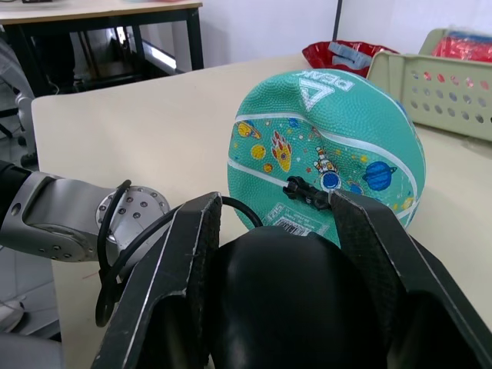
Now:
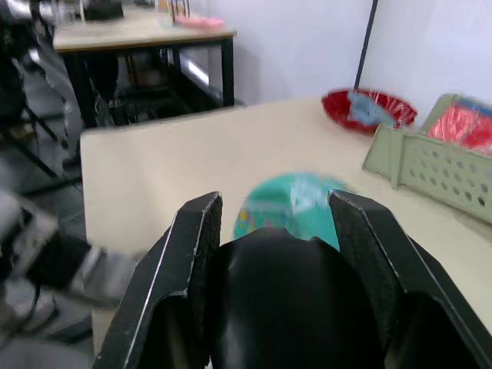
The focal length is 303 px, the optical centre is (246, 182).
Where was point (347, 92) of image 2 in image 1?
[328, 43]
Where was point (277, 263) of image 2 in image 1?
on the gripper
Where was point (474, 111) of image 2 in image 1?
[468, 40]
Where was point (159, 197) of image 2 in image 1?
[129, 153]
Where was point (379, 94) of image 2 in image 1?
[360, 43]
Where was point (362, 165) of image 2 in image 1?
hidden
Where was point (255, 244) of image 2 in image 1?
on the gripper
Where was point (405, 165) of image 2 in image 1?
[406, 96]
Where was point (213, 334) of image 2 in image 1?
on the gripper
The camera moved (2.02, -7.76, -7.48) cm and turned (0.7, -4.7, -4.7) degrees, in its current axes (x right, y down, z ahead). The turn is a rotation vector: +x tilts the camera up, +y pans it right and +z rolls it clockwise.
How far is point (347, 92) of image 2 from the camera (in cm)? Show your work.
In image 1: (328, 43)
Lens distortion: small
With the camera's turn undone = (328, 43) rotated by (-0.7, 4.7, 4.7) degrees = (366, 52)
Parallax in y = 52 - 92 = -40 px
Pixels from centre = 52 - 182 = -130 px
Depth = (focal length * move down - pixels from centre * move ahead) / parallax = (303 * (-7.76) - (-130) * (-7.48)) / (-40) = (-2351.28 - 972.4) / (-40) = -3323.68 / (-40) = 83.1 cm
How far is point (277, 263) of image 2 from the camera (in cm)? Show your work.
In image 1: it moves with the camera, so can't triangulate
Depth: about 7.2 cm
